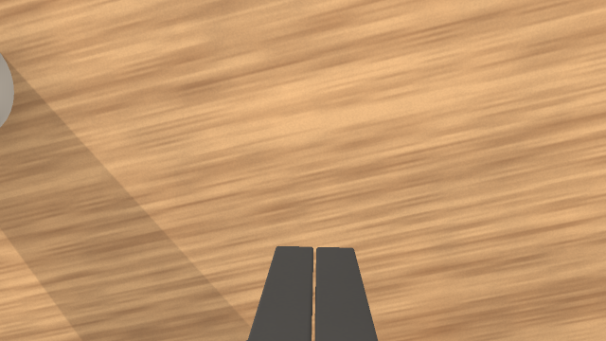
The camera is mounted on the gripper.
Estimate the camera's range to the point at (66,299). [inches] 10 inches
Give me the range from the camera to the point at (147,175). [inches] 10 inches
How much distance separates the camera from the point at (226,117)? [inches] 9 inches
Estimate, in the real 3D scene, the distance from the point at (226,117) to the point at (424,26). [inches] 4 inches
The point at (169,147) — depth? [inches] 10 inches
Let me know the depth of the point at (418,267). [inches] 10 inches
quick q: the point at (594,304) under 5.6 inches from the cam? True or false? false
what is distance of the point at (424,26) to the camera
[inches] 9 inches
